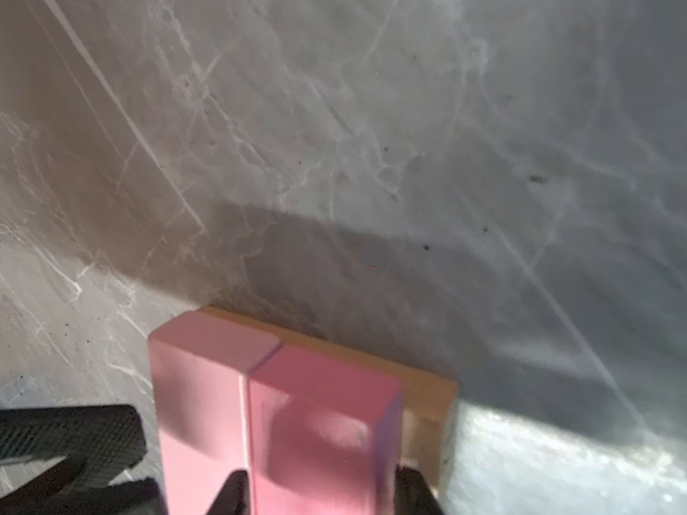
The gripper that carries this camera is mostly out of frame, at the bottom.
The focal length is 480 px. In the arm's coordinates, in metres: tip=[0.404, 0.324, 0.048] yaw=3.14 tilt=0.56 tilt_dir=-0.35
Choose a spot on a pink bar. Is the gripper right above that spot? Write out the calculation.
Pink bar: at (322, 405)
Spot straight below the gripper: (320, 493)
Error right in the image ~ 0.000 m
Error up in the image ~ 0.019 m
Image right, in the arm's axes = (cos(yaw), sin(yaw)) = (cos(3.14), sin(3.14)) = (-1.000, 0.002)
Image up, in the arm's axes = (-sin(yaw), cos(yaw)) = (-0.002, -1.000)
Move = error right * image right + error up * image up = 0.000 * (-1.000, 0.002) + 0.019 * (-0.002, -1.000) = (0.000, -0.019) m
New position = tip + move = (0.404, 0.324) + (0.000, -0.019) = (0.404, 0.305) m
Distance to move = sqrt(0.000**2 + (-0.019)**2) = 0.019 m
Lined up (within 0.02 m)? 0.019 < 0.02, so yes
